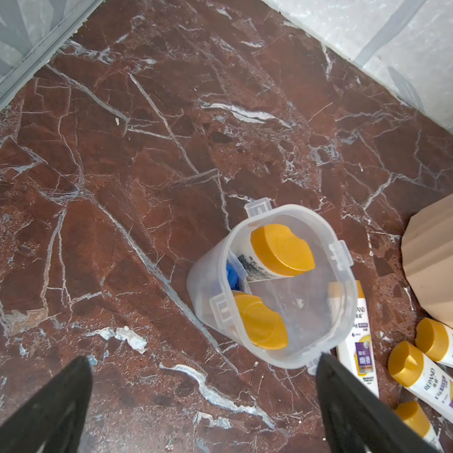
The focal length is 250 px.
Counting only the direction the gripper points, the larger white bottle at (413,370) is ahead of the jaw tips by 115mm.
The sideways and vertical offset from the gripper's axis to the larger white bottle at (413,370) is 228mm right and 165mm down.
